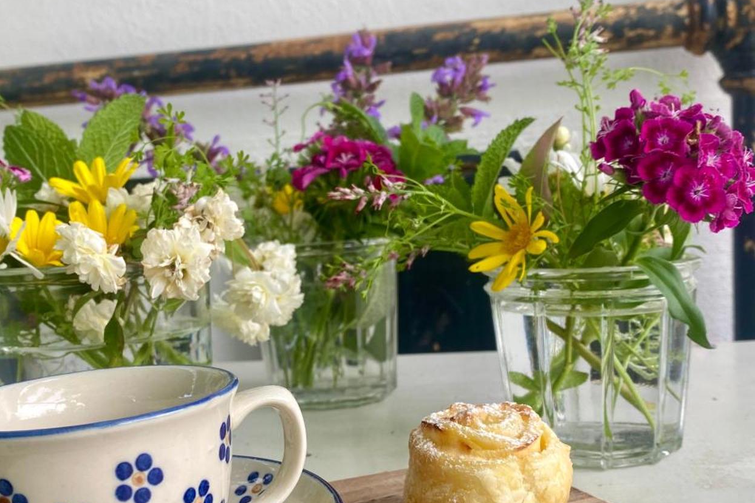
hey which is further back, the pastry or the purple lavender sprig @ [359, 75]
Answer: the purple lavender sprig
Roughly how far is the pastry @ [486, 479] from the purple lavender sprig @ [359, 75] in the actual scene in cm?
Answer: 35.6 cm
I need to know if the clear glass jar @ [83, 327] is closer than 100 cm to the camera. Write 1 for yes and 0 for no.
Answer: 1
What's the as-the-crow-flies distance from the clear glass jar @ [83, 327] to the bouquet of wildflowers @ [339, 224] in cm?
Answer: 15.8 cm
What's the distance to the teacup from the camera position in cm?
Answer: 38.1 cm
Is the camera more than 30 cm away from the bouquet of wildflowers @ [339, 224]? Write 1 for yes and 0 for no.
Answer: 1
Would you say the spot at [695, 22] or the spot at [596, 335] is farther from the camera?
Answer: the spot at [695, 22]
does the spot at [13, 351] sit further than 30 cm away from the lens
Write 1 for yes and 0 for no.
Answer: 1
